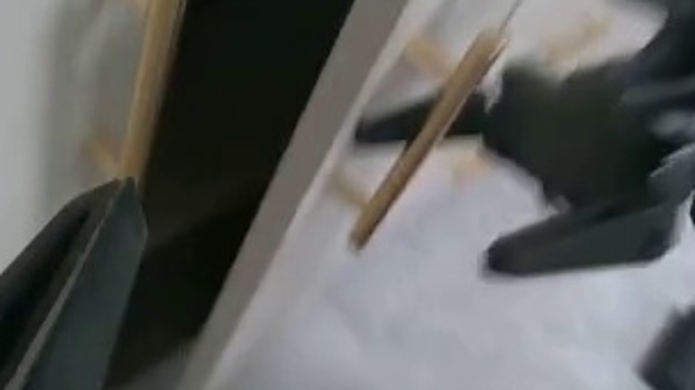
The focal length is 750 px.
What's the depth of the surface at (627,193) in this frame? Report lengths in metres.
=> 0.310
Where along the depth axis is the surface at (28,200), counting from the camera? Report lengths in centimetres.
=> 34.2
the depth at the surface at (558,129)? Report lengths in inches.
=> 13.0
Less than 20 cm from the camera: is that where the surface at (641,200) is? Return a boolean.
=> false
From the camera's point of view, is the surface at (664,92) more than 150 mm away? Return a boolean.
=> true
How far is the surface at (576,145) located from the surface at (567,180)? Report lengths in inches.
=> 0.6
